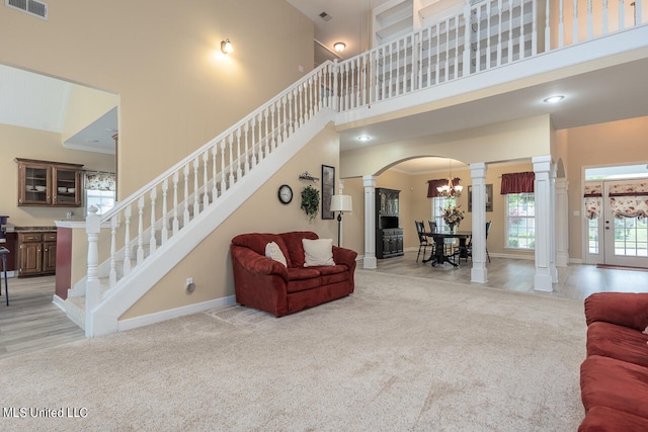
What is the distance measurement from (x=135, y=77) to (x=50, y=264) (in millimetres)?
4204

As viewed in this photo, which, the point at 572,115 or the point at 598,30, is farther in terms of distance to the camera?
the point at 598,30

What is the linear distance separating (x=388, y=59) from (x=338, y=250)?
13.8 ft

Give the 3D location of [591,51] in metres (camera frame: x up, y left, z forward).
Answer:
(1.76, -2.85, 3.31)

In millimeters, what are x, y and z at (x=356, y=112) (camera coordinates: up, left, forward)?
(1775, -566, 5340)

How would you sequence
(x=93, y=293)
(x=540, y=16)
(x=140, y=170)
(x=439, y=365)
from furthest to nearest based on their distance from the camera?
(x=540, y=16) → (x=140, y=170) → (x=93, y=293) → (x=439, y=365)

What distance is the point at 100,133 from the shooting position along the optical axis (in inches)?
215

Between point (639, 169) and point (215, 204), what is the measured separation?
9.05 metres

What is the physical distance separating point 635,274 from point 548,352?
556 cm

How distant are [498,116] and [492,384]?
407 centimetres

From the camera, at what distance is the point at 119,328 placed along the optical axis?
2.92m

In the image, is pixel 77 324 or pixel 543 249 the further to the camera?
pixel 543 249

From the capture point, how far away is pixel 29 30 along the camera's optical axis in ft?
10.3

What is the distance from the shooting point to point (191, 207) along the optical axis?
13.9ft

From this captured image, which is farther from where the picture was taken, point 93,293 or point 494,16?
point 494,16

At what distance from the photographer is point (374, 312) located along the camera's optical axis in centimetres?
357

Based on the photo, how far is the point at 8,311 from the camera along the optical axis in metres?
3.54

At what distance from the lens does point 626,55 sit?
3.13m

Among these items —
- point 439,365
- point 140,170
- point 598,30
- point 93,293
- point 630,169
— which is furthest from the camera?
point 630,169

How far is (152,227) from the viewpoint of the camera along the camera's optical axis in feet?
10.3

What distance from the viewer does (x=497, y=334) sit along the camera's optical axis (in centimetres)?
289

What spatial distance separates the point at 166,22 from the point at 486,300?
5.66 meters

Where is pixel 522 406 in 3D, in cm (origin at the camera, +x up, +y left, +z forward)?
(-110, -115, 180)
